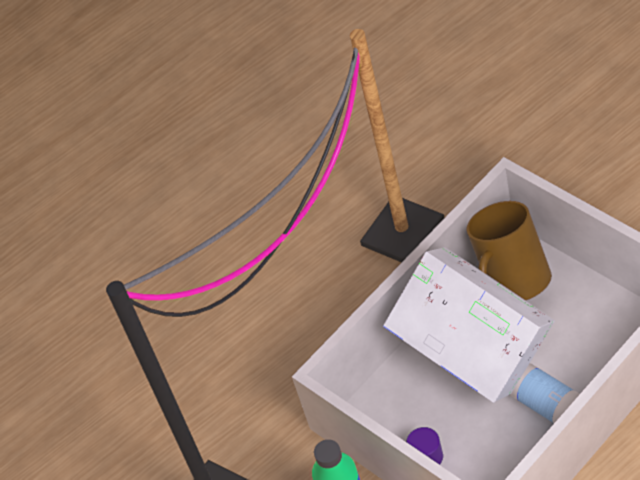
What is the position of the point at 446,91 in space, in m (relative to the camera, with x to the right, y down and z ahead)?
(0.176, -0.206, 2.509)

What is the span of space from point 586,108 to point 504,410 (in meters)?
0.486

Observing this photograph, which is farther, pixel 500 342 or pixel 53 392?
pixel 53 392

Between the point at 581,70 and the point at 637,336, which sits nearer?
the point at 637,336

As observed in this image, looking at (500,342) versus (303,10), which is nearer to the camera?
(500,342)

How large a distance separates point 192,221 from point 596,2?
2.147 feet

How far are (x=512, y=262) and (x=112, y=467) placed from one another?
555 millimetres

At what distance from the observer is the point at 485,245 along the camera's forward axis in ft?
7.219

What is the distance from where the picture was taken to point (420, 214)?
2369 millimetres

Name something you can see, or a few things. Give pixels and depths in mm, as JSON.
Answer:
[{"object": "box", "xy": [468, 323], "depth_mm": 2108}]

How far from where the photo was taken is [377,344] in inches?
87.44

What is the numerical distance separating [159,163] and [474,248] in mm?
523

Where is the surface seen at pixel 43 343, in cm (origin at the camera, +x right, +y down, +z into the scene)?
(-36.3, 13.6, 237.0)

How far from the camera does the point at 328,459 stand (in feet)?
6.608

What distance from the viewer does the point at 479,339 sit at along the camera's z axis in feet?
6.902

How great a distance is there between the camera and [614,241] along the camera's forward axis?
2.193 meters

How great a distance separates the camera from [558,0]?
2.575 meters

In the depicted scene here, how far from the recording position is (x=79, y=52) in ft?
8.800
